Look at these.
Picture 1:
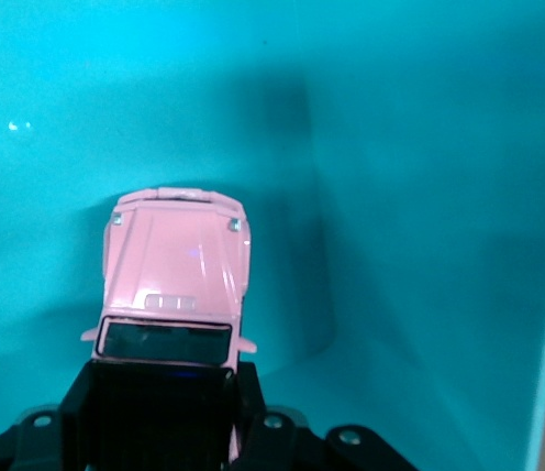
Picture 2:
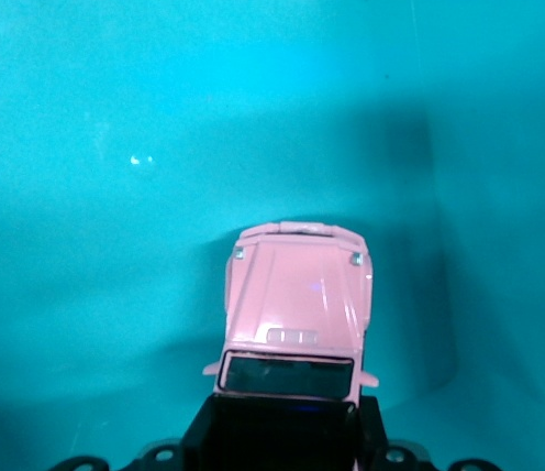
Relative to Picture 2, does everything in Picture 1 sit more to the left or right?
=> left
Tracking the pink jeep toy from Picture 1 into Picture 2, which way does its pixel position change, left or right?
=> right
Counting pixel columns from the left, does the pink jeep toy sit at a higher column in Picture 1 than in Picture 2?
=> no
